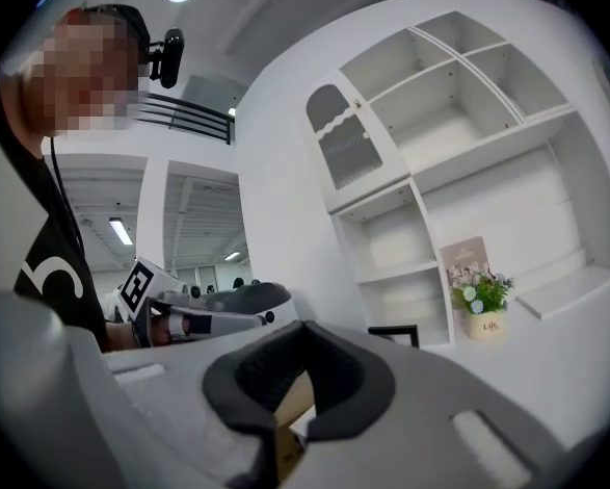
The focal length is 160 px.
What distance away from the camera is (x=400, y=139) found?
0.584 meters

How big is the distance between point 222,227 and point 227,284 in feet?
10.693

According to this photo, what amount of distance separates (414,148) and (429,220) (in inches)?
17.09

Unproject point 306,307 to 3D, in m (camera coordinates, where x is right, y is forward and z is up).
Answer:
(0.007, 1.031, -0.431)

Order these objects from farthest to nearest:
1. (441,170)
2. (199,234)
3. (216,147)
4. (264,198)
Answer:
(199,234), (216,147), (264,198), (441,170)

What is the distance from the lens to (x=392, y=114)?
48.6cm

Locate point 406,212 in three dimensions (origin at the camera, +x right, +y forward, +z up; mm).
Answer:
(441, 604, 137)

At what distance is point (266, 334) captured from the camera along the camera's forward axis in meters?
0.091

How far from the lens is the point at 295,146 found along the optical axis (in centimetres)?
102.3

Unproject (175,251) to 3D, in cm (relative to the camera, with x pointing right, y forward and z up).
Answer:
(-359.2, 361.5, -18.9)

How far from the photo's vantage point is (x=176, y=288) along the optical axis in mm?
169

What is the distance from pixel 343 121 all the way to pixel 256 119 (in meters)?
1.490

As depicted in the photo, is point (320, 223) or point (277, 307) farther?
point (320, 223)

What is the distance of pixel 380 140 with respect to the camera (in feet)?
1.377

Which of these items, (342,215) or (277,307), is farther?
(277,307)

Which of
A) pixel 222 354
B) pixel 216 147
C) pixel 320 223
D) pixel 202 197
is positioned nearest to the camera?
pixel 222 354

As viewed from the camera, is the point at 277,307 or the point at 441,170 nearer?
the point at 441,170

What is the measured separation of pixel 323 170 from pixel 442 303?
2.342ft

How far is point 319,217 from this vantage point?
917 millimetres

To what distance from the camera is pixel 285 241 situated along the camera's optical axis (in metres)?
1.144

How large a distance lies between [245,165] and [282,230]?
985 millimetres

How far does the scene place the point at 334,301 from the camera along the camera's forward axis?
87.6cm

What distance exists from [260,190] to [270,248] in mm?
536
